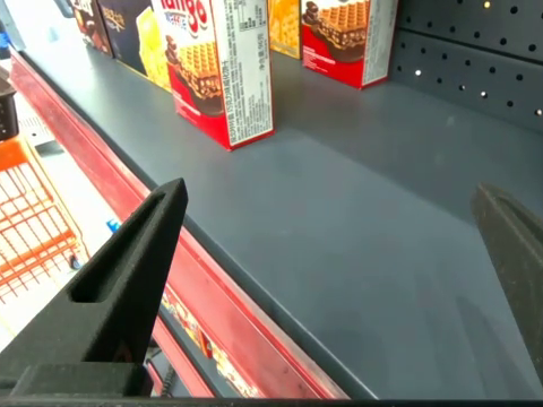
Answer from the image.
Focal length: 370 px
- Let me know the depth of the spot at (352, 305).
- 0.192 metres.
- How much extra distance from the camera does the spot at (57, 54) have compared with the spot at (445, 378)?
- 0.336 metres.
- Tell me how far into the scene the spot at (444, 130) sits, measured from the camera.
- 0.321 metres.
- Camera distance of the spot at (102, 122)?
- 0.352 metres.
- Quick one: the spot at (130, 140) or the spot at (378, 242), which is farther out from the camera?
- The spot at (130, 140).
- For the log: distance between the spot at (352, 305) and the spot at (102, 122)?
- 0.286 metres.
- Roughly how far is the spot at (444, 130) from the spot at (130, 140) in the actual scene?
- 0.277 metres.
